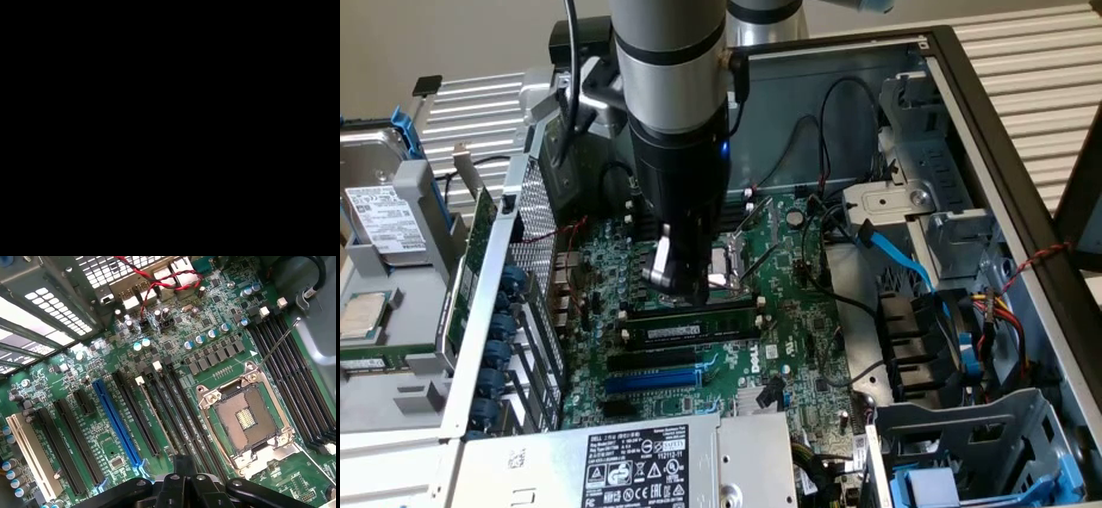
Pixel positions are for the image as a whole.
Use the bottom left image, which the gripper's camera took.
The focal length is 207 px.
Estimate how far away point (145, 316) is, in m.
0.206
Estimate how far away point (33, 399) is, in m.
0.200
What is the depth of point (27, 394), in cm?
20.1
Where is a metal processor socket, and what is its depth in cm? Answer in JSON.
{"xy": [247, 423], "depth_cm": 21.0}
